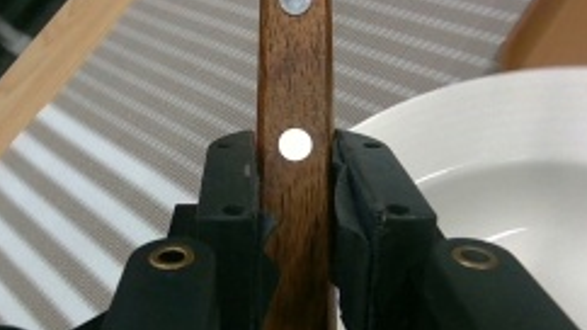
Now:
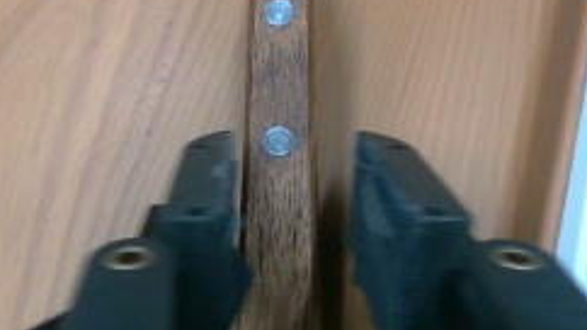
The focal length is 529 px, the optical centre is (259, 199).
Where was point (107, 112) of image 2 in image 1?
out of view
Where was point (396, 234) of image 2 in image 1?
on the gripper
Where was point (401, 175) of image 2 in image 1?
on the gripper
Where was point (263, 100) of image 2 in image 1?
moved
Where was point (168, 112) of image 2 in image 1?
out of view
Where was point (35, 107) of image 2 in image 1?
out of view
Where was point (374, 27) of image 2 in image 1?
out of view
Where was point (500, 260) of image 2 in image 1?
on the gripper
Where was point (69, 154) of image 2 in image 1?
out of view
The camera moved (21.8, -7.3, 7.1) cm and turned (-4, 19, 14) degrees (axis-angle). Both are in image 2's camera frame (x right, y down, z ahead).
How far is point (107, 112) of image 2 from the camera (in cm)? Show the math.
In image 1: out of view, so can't triangulate
Depth by eye: about 12.7 cm
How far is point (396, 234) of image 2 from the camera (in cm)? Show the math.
In image 1: it moves with the camera, so can't triangulate
Depth by eye: about 7.8 cm
